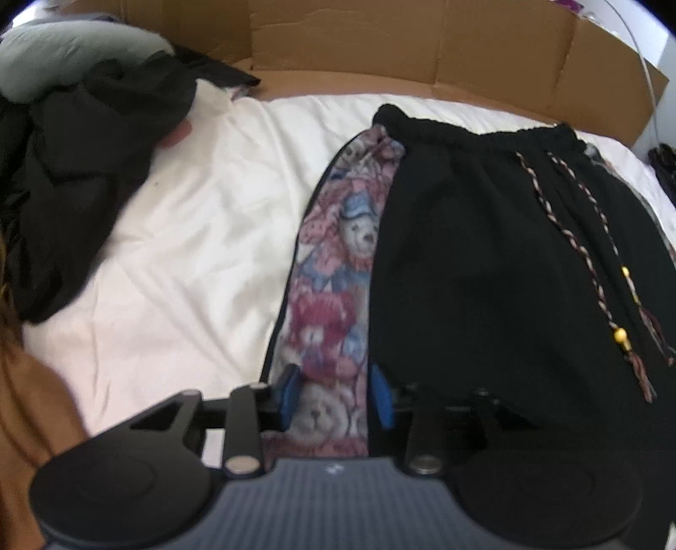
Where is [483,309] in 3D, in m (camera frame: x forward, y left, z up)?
(0.181, -0.093, -0.010)

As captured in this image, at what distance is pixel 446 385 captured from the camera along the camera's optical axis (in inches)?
6.33

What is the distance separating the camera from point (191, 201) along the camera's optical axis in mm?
224

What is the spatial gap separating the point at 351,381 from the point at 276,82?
1.472 feet

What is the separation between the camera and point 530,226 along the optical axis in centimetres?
20.8

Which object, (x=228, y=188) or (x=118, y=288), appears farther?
(x=228, y=188)

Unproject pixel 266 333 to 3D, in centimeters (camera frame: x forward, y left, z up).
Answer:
(18.6, 4.1, -2.4)

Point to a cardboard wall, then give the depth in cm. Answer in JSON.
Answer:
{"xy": [401, 47], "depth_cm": 35.5}

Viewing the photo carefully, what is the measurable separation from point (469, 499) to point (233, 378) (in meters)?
0.152

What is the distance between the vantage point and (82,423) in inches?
5.68

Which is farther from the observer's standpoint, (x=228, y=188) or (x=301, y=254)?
(x=228, y=188)

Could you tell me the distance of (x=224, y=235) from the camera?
21.3cm

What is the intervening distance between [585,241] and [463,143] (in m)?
0.143

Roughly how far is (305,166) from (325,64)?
11.12 inches

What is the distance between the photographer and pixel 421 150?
24.4cm

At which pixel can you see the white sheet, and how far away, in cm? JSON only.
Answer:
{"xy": [189, 236], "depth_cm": 21.1}

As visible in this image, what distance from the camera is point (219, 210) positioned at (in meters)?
0.223

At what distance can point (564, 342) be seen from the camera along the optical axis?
171 millimetres

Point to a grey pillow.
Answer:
[64,55]
